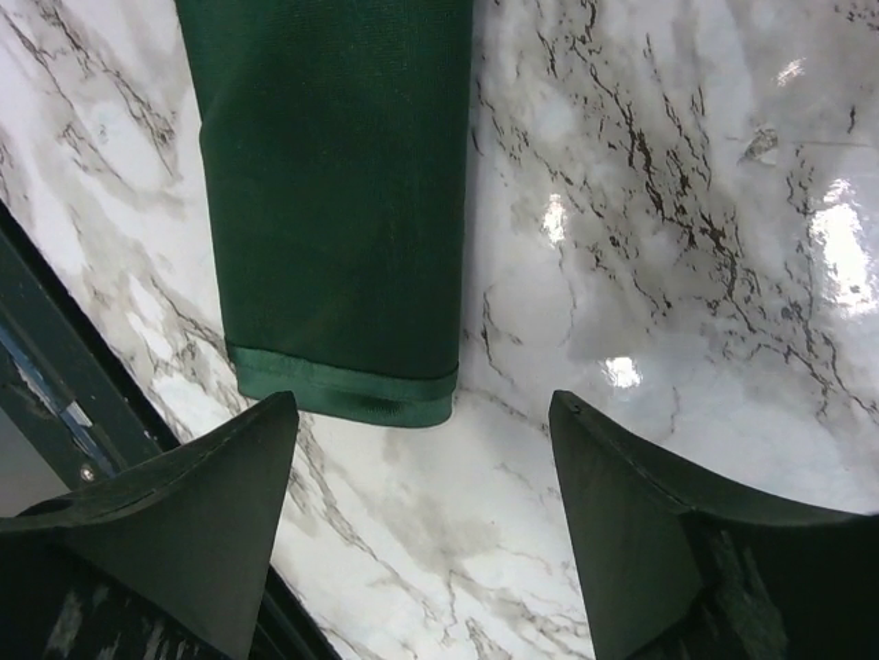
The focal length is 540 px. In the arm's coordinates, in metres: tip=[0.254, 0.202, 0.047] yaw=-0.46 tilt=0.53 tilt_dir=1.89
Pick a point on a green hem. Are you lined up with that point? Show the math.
Green hem: at (327, 391)
Spot straight below the gripper: (439, 379)
Error right in the picture ≈ -0.036 m
Error up in the picture ≈ -0.009 m
Picture right, in the arm's axes = (cos(yaw), sin(yaw)) = (cos(-0.46), sin(-0.46)) = (0.896, -0.444)
Picture up, in the arm's axes = (-sin(yaw), cos(yaw)) = (0.444, 0.896)
Move = error right * picture right + error up * picture up = -0.036 * (0.896, -0.444) + (-0.009) * (0.444, 0.896) = (-0.036, 0.008) m
Target = tip + move = (0.254, 0.202) + (-0.036, 0.008) = (0.218, 0.210) m
Distance to move = sqrt((-0.036)^2 + 0.008^2) = 0.037 m
Lined up (within 0.02 m)? 0.037 >= 0.02, so no
